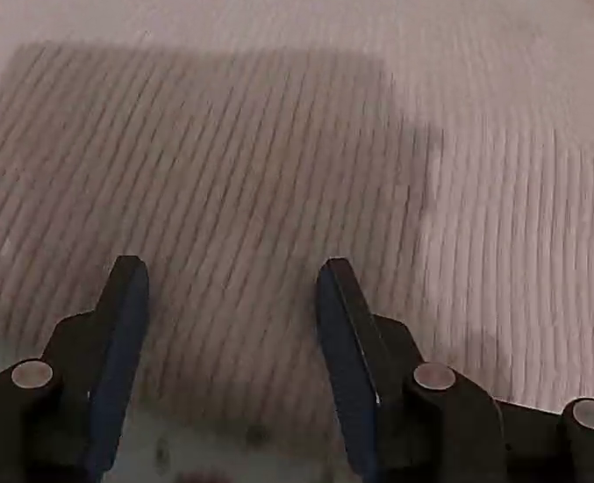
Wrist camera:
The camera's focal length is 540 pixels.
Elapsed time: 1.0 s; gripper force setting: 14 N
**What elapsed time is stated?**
1.0 s

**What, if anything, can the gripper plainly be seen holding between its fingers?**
Nothing visible between the fingers

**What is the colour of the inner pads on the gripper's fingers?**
Dark blue

**camera to the pale pink ribbed knit garment near (222,67) distance pls
Use inches. Use a full sentence.**
As far as I can tell, the pale pink ribbed knit garment near (222,67) is 6.4 in from the camera.

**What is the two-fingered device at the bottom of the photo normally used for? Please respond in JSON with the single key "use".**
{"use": "grasping and holding objects"}

